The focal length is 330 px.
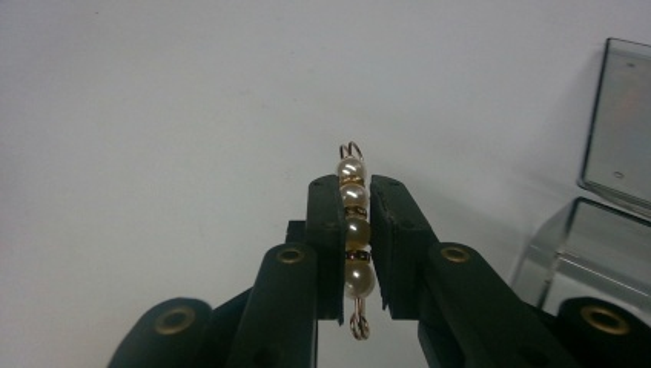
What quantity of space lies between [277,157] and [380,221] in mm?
144

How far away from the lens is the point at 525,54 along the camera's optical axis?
0.690 ft

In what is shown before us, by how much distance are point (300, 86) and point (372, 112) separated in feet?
0.191

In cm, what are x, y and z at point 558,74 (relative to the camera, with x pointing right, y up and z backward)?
(14.1, 6.6, -20.0)

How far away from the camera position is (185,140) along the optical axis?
0.794ft

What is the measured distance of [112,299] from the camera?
20.2 centimetres

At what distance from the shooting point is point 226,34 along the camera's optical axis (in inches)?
11.00

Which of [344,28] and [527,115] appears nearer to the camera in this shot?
[527,115]

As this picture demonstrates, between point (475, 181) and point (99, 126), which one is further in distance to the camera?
point (99, 126)

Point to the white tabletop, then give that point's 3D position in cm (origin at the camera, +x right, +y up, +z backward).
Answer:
(152, 115), at (-13.4, 5.3, -25.9)

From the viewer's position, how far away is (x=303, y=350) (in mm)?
48

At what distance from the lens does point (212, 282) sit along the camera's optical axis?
0.193m

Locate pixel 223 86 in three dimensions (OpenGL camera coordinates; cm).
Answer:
(-7.8, 7.5, -25.6)

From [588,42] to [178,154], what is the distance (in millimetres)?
277

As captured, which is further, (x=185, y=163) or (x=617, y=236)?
(x=185, y=163)

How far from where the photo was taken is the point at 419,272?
74 millimetres

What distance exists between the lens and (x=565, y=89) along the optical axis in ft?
0.640

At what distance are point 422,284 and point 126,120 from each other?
0.888 ft
